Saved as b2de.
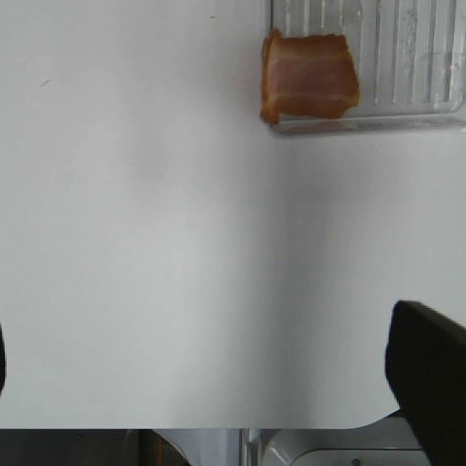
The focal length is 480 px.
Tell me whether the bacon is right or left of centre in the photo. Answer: right
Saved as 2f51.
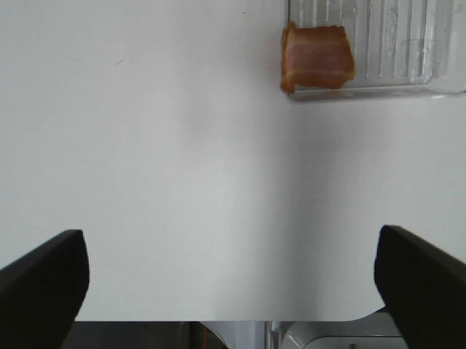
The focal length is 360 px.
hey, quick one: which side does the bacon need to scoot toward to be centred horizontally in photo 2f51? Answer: left
